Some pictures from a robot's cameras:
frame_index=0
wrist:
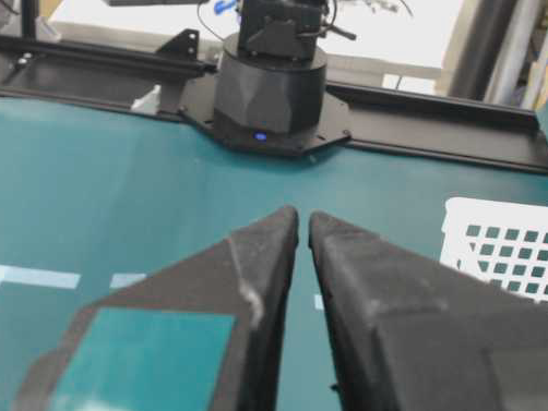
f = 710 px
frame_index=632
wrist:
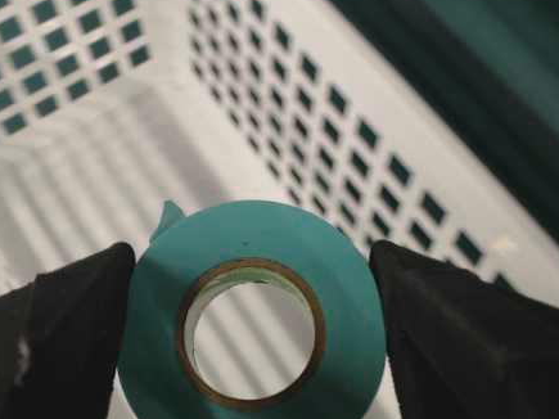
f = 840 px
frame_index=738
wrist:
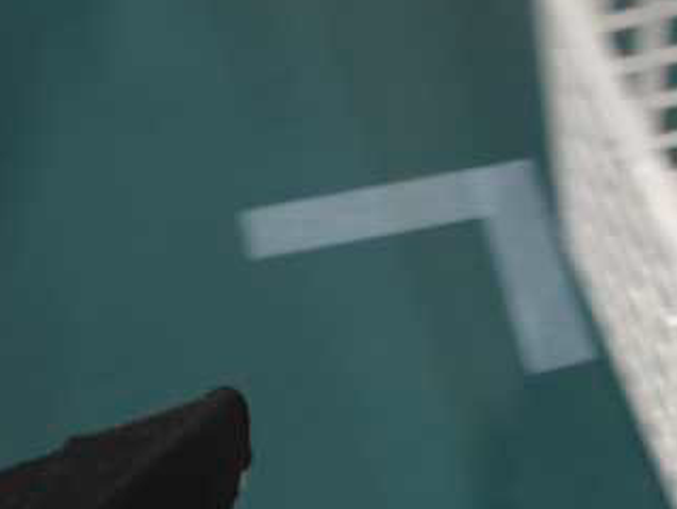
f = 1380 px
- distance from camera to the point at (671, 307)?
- Roughly 26.4 cm.
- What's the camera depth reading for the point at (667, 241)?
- Close to 24.5 cm.
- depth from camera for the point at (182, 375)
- 38.4 cm from the camera.
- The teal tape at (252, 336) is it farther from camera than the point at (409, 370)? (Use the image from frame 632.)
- Yes.
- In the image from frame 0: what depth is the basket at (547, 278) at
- Depth: 55.6 cm.
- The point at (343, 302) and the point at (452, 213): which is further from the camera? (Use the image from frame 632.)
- I'd go with the point at (452, 213).
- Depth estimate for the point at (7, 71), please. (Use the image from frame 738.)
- Estimated at 45.8 cm.
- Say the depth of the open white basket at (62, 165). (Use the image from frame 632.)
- Around 36.8 cm.
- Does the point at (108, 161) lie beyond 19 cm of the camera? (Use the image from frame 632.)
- Yes.
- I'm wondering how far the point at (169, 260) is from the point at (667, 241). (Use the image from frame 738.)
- Roughly 19.5 cm.
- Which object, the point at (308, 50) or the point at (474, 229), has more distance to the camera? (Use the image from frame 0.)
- The point at (308, 50) lies farther out.
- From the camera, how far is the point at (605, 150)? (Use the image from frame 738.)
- The camera is 29.5 cm from the point at (605, 150).
